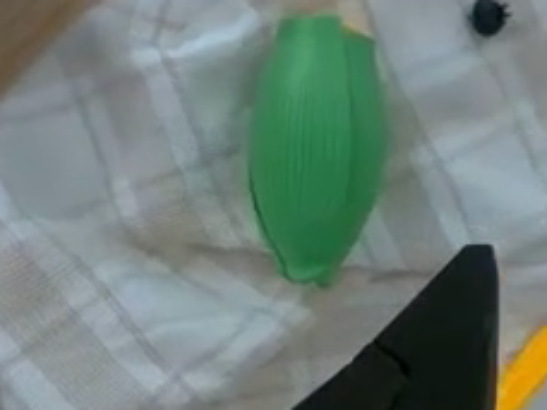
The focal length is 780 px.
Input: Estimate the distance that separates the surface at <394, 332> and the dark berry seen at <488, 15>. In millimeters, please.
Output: 239 mm.
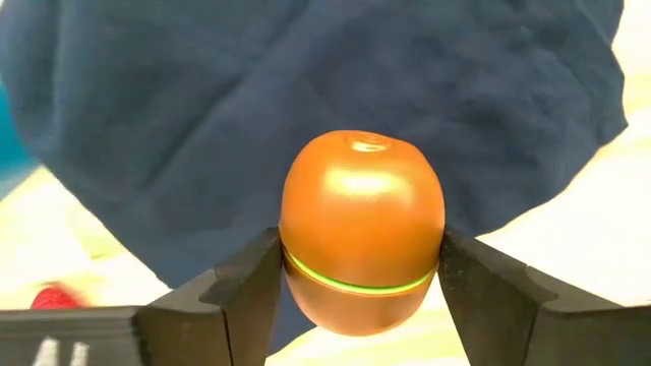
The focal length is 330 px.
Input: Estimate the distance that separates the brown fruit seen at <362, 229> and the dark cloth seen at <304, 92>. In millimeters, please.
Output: 70 mm.
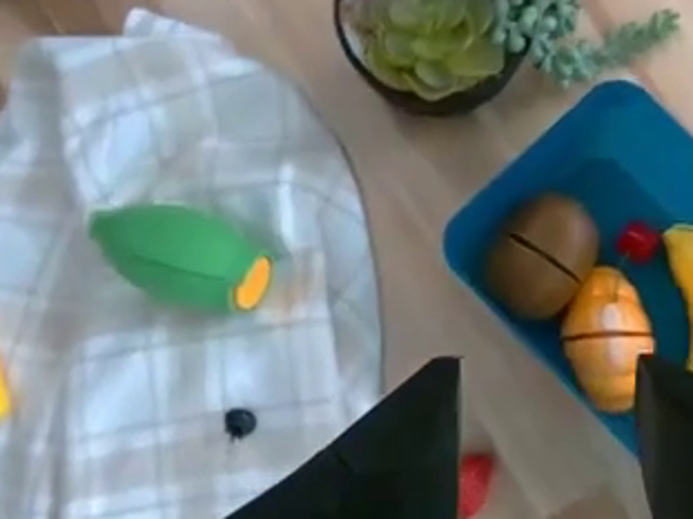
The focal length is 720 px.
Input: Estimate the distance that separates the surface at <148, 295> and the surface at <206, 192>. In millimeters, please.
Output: 60 mm.
